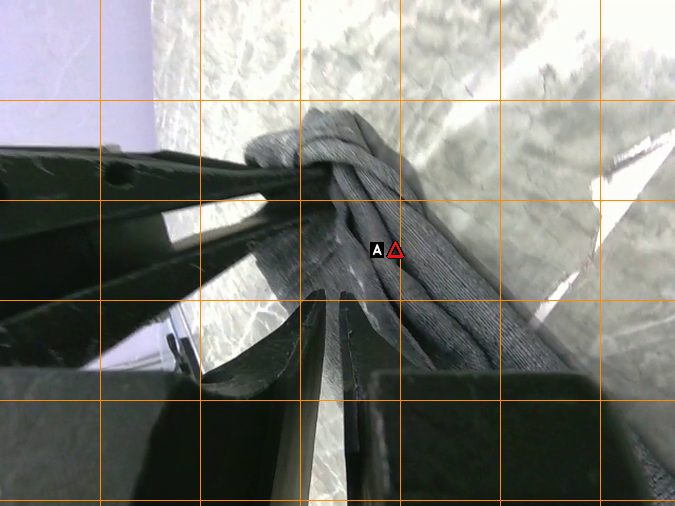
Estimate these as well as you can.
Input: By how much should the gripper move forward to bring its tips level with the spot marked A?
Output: 1.4 cm
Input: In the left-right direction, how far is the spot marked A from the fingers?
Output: Right: 2.3 cm
